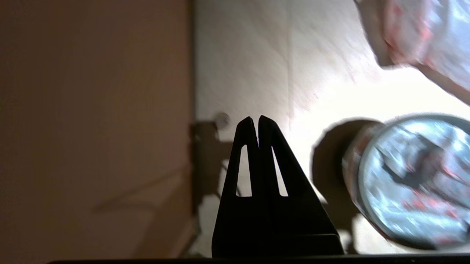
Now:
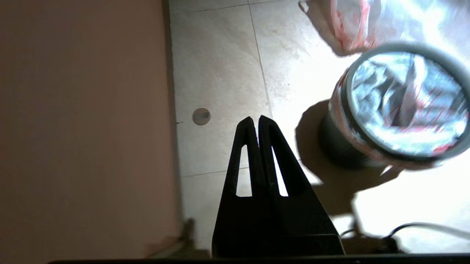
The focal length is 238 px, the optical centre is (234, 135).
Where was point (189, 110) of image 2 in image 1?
[209, 113]
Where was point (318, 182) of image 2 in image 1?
[325, 200]
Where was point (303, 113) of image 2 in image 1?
[325, 130]
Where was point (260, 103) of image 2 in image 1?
[280, 112]
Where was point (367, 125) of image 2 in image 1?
[372, 203]
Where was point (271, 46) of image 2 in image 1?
[305, 45]
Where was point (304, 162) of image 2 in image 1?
[315, 181]
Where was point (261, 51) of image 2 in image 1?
[292, 51]
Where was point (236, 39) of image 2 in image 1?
[267, 32]
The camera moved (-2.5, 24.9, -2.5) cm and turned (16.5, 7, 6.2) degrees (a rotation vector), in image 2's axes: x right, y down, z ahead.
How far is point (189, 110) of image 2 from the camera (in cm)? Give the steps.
Same point in image 1: (209, 113)
Lens distortion: small
Without the rotation = (209, 113) rotated by (-16.5, -7, -6.2) degrees = (180, 187)
Parallax in y = 187 - 110 = 77 px
Pixels from centre = 187 - 135 = 52 px
Depth = (focal length · move down - pixels from centre · move ahead) / parallax = (238 · 24.9 - 52 · (-2.5)) / 77 = (5926.2 - (-130)) / 77 = 6056.2 / 77 = 78.7 cm
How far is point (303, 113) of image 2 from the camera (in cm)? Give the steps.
Same point in image 1: (325, 130)
Lens distortion: small
Without the rotation = (325, 130) rotated by (-16.5, -7, -6.2) degrees = (298, 191)
Parallax in y = 191 - 113 = 78 px
Pixels from centre = 191 - 135 = 56 px
Depth = (focal length · move down - pixels from centre · move ahead) / parallax = (238 · 24.9 - 56 · (-2.5)) / 78 = (5926.2 - (-140)) / 78 = 6066.2 / 78 = 77.8 cm
